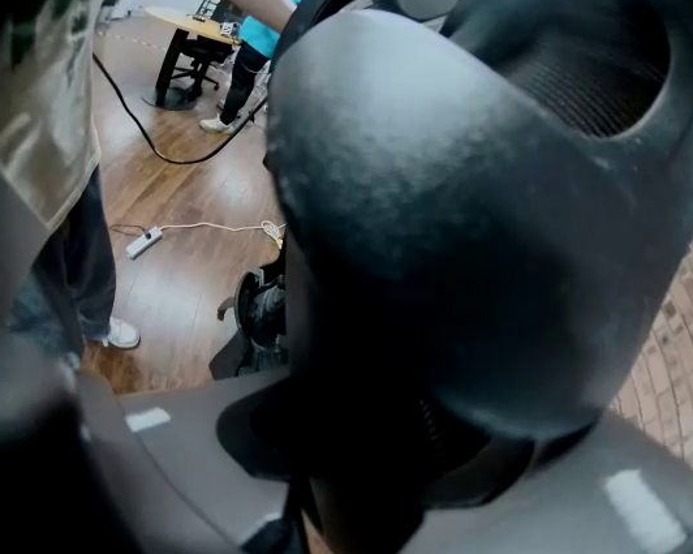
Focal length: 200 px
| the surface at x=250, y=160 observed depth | 150.0 cm |
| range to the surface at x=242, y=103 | 129.1 cm |
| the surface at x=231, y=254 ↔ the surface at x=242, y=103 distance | 140.7 cm |
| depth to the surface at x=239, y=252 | 112.6 cm |
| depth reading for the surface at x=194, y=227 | 98.9 cm |
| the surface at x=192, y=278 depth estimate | 88.7 cm |
